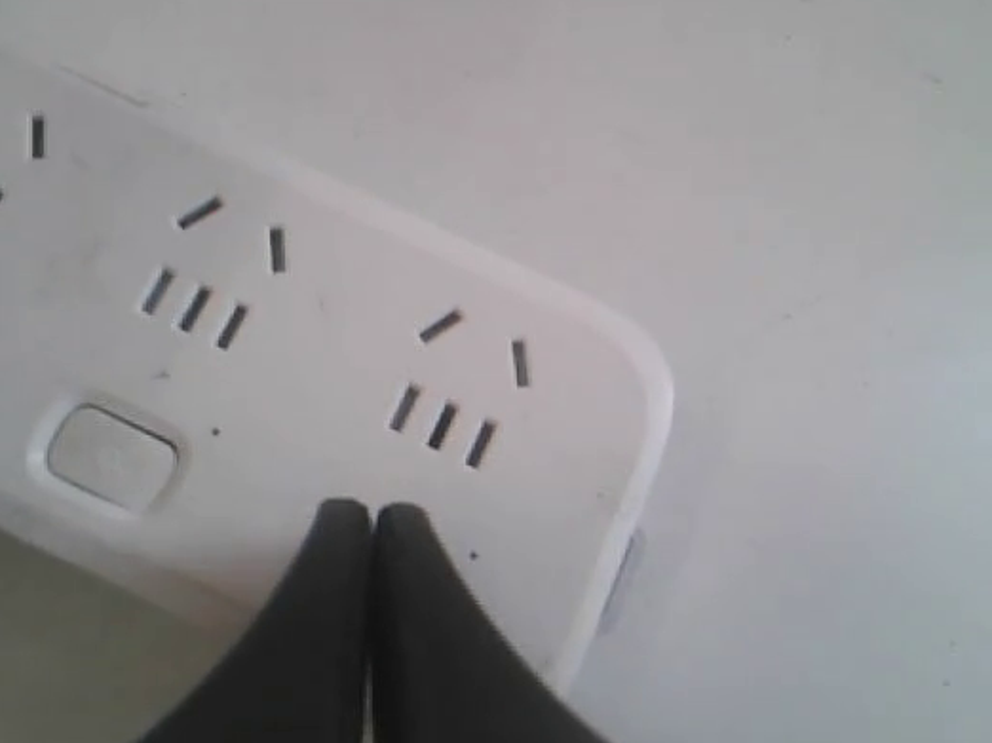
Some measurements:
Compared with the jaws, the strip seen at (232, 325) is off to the left.
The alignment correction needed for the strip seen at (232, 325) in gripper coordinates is 2.2 cm to the left and 2.9 cm up.
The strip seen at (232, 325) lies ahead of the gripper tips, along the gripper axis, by 3.3 cm.
